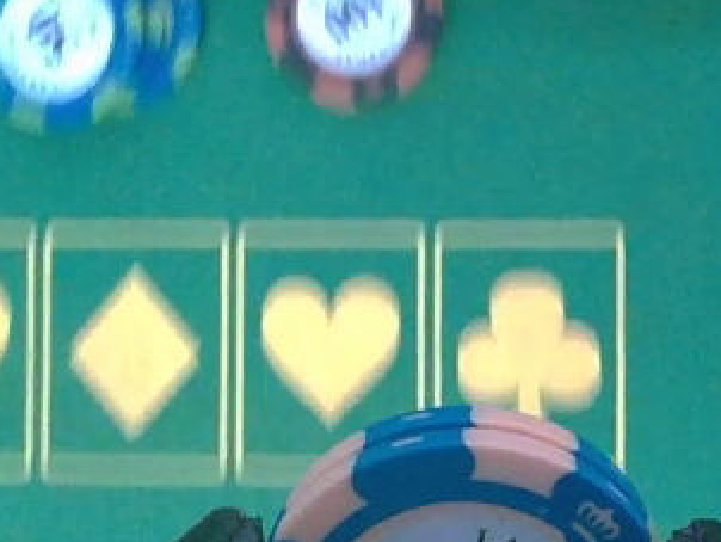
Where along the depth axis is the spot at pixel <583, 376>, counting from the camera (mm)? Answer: 210
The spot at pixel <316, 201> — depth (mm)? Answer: 217
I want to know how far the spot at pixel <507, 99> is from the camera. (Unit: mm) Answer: 211
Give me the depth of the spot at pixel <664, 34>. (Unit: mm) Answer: 207
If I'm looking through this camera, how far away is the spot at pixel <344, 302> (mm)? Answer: 216
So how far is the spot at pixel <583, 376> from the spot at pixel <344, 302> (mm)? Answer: 57
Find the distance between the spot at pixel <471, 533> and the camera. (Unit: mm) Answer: 80
